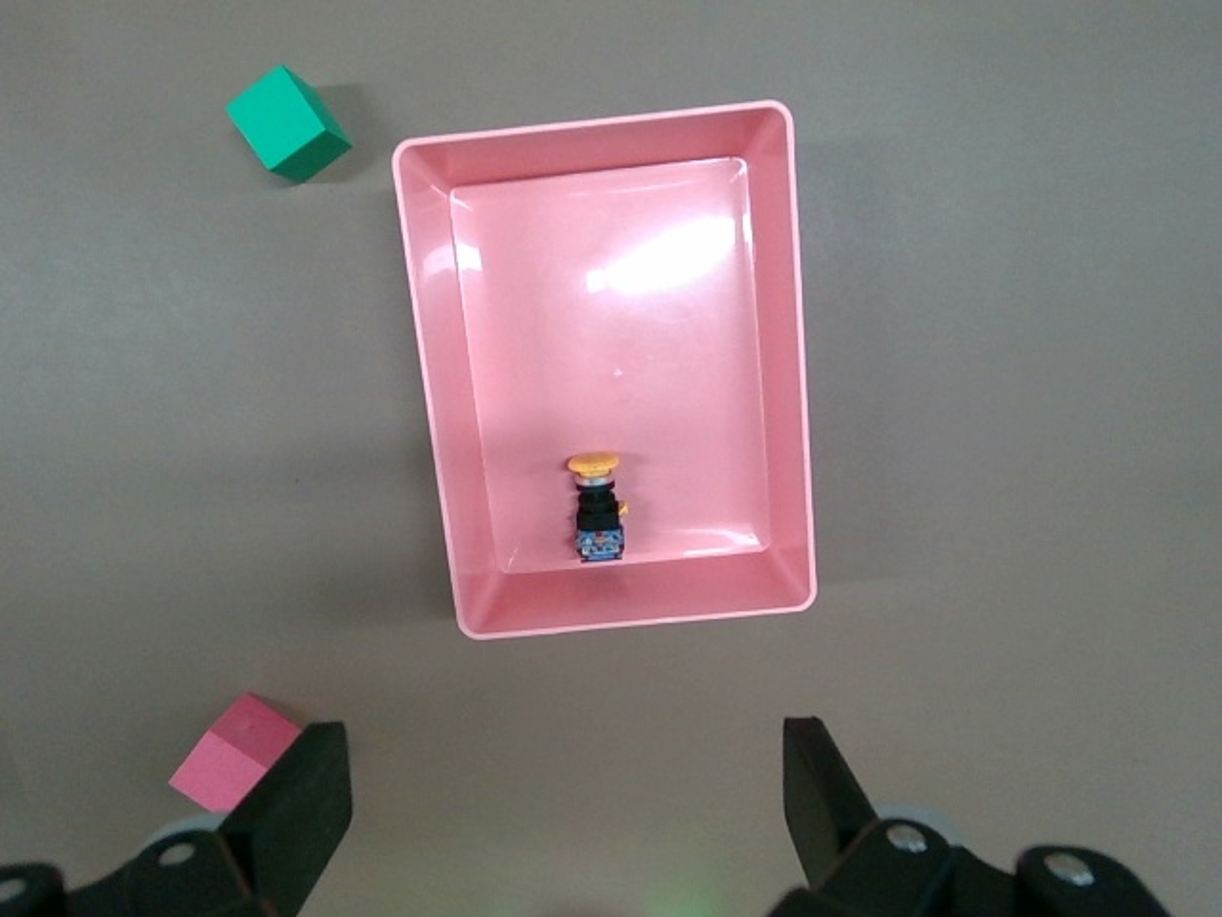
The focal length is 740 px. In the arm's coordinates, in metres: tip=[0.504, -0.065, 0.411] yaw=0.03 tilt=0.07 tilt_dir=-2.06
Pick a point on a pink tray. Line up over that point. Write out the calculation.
Pink tray: at (604, 277)
Where the gripper would land: (615, 442)
Gap right in the image: about -0.007 m
Gap up in the image: about 0.124 m
Image right, in the arm's axes = (cos(yaw), sin(yaw)) = (cos(0.03), sin(0.03)) = (1.000, 0.030)
Image up, in the arm's axes = (-sin(yaw), cos(yaw)) = (-0.030, 1.000)
Move = gap right * image right + gap up * image up = -0.007 * (1.000, 0.030) + 0.124 * (-0.030, 1.000) = (-0.011, 0.124) m
Target = tip + move = (0.504, -0.065) + (-0.011, 0.124) = (0.493, 0.059) m
Length of the move = sqrt((-0.011)^2 + 0.124^2) = 0.124 m
Lined up already (within 0.02 m)? 0.124 >= 0.02, so no
